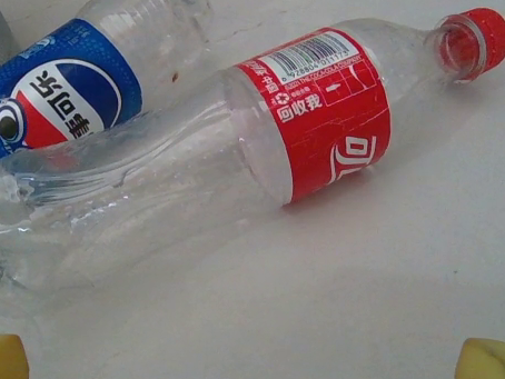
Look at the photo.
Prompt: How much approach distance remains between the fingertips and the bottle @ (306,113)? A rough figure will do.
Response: Roughly 9 cm ahead of the tips.

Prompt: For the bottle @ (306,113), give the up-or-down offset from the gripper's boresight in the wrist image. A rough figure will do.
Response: Go 3 cm up.

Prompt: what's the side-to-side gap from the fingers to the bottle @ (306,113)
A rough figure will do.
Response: Approximately 2 cm to the right.

